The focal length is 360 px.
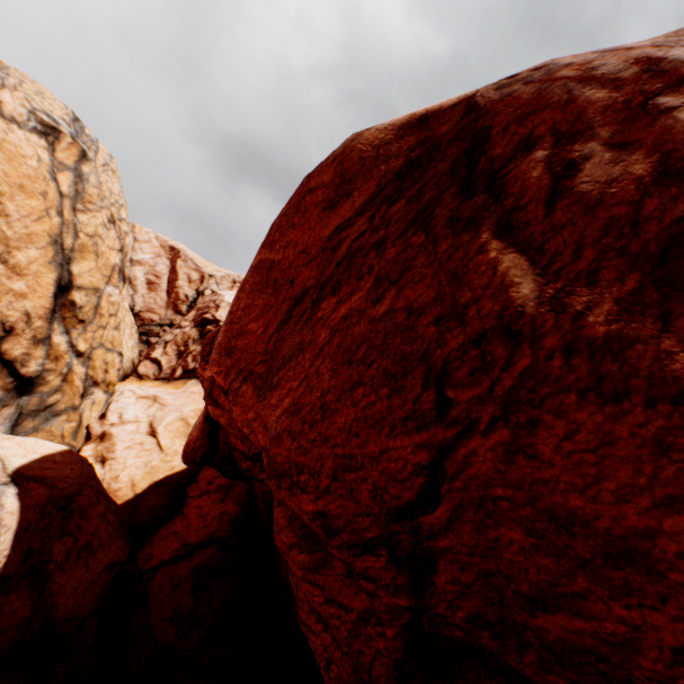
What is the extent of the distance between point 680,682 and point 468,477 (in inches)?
74.0

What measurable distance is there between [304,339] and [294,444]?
4.80ft

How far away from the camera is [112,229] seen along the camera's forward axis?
2265cm

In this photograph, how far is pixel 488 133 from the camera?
15.3ft

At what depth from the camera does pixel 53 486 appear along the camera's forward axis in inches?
257

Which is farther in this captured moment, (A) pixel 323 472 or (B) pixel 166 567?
(B) pixel 166 567

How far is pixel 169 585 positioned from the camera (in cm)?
1786

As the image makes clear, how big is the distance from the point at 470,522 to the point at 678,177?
12.7 ft

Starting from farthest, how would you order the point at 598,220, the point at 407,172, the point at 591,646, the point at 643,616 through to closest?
the point at 407,172
the point at 598,220
the point at 591,646
the point at 643,616

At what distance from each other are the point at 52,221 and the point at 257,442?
19.0 meters

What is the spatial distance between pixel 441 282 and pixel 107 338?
24.4 meters

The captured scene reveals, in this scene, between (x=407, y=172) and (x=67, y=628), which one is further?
(x=67, y=628)

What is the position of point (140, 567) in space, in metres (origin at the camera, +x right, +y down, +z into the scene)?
(-10.24, 11.46, 18.63)

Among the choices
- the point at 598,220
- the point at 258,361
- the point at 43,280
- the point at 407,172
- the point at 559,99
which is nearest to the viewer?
the point at 598,220

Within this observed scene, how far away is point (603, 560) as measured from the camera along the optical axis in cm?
282

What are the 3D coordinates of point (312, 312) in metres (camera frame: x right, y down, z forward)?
(-0.43, -0.44, 5.36)

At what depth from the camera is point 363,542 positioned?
436cm

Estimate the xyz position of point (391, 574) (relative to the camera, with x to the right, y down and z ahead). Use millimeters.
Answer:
(596, 2763, 4305)

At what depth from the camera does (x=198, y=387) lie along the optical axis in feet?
86.5

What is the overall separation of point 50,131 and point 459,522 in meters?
24.7

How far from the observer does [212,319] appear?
95.7ft

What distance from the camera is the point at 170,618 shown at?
16.8 metres

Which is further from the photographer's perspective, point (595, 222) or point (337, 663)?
point (337, 663)
